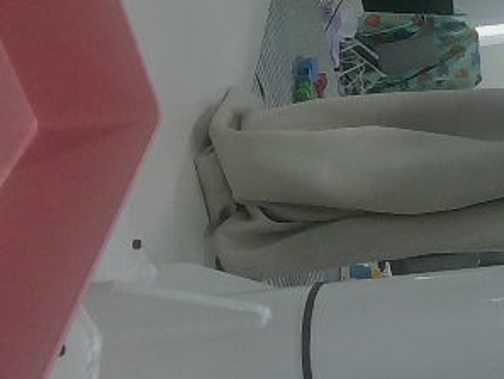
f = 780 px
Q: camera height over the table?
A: 33.1 centimetres
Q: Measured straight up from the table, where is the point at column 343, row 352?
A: 22.1 centimetres
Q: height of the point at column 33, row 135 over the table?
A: 0.0 centimetres
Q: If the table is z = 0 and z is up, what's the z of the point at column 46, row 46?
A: 3.4 centimetres
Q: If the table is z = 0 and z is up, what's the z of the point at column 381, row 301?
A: 25.4 centimetres
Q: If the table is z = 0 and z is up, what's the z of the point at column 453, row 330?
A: 31.1 centimetres
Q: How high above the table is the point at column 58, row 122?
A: 1.8 centimetres
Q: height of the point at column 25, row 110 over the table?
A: 0.0 centimetres
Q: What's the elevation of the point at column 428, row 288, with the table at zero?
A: 29.3 centimetres
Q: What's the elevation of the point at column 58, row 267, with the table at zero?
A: 7.8 centimetres
